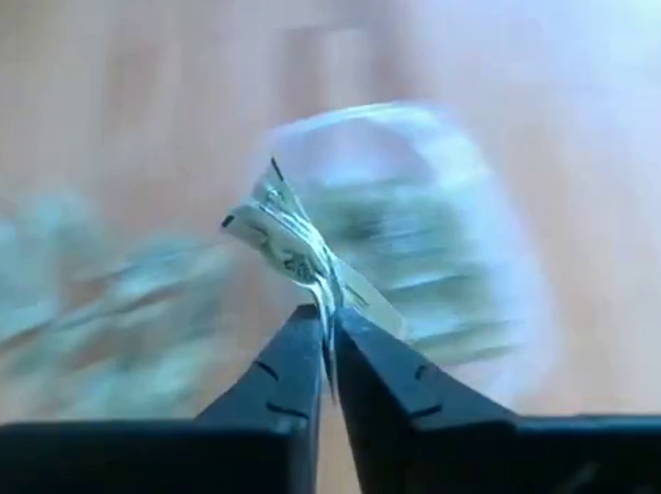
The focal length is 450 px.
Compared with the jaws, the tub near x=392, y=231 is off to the right.
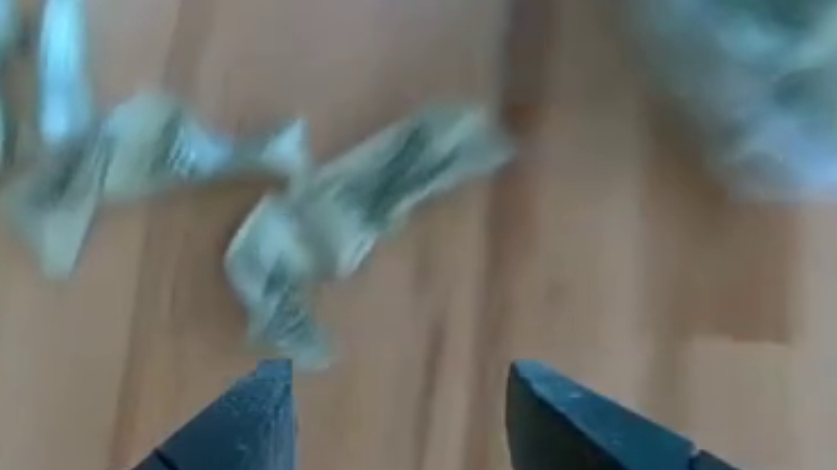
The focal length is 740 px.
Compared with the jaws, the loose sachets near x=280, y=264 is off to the left.
